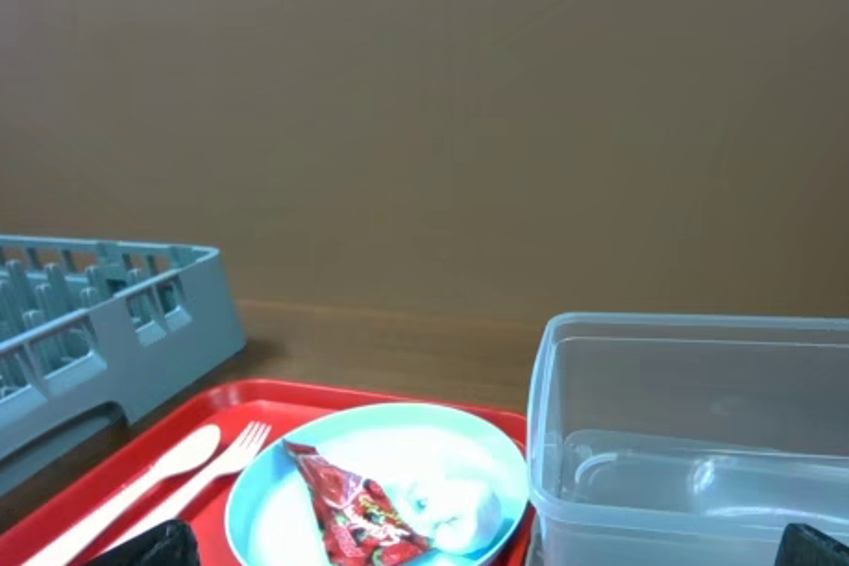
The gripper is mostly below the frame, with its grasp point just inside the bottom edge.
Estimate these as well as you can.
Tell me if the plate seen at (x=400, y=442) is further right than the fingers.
nope
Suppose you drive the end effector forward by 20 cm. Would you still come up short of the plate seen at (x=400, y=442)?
yep
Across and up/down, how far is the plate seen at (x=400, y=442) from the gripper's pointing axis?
6.3 cm to the left, 18.0 cm down
